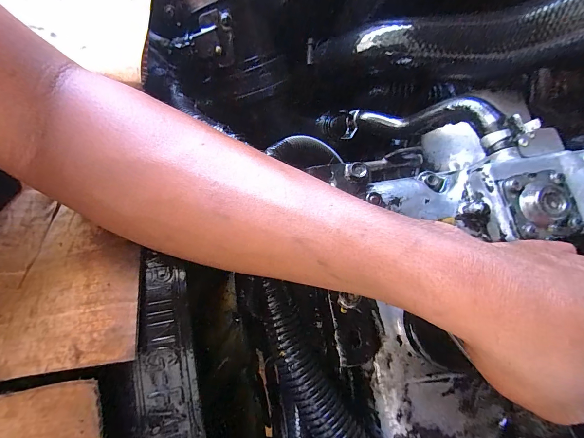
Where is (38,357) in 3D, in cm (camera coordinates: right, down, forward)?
(-15.3, 8.4, 18.6)

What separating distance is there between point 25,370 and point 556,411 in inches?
11.13

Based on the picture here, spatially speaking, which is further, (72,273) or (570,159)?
(570,159)

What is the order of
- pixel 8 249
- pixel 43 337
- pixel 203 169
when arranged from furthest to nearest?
1. pixel 8 249
2. pixel 43 337
3. pixel 203 169

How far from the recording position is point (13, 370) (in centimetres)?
18.5

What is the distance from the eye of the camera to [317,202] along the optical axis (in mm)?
148

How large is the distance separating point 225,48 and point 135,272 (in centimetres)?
21.4

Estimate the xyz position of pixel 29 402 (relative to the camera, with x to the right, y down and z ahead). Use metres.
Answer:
(-0.140, 0.098, 0.165)

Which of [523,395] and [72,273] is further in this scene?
[72,273]

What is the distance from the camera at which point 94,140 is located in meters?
0.166

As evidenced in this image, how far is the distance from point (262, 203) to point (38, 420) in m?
0.166

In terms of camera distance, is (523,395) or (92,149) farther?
(92,149)

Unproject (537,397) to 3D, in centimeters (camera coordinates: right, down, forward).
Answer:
(10.9, 7.9, 13.6)

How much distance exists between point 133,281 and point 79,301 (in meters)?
0.036

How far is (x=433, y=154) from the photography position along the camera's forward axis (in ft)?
1.129

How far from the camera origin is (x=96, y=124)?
16.5cm

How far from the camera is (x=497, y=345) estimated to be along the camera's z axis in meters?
0.124

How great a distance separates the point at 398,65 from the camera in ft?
1.080

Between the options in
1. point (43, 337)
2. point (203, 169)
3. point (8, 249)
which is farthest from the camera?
point (8, 249)

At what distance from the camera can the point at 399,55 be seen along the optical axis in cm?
31.8

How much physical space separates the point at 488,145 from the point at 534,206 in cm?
6.0

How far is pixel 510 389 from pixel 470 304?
0.057 metres

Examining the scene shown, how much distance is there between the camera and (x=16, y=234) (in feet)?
0.732
